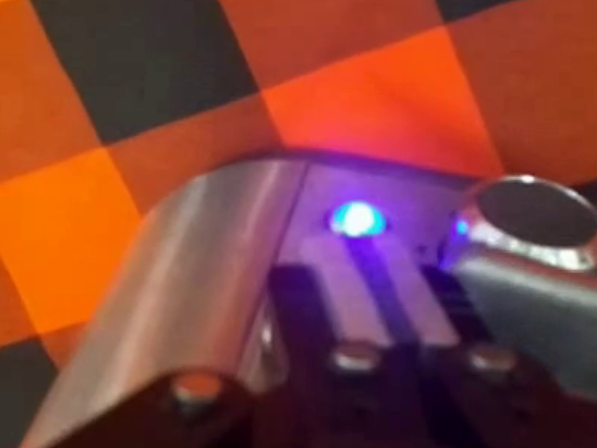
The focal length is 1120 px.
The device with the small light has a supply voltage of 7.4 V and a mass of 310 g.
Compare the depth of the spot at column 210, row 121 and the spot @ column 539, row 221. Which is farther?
spot at column 210, row 121
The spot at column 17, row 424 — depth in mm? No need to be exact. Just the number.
299
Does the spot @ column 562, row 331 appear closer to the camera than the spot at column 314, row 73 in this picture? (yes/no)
Yes
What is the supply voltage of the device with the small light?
7.4 V
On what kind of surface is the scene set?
The scene is set on a surface with a checked pattern of orange and black.
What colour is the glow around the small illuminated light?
Blue to violet
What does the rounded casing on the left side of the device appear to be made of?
It appears to be made of brushed metal.
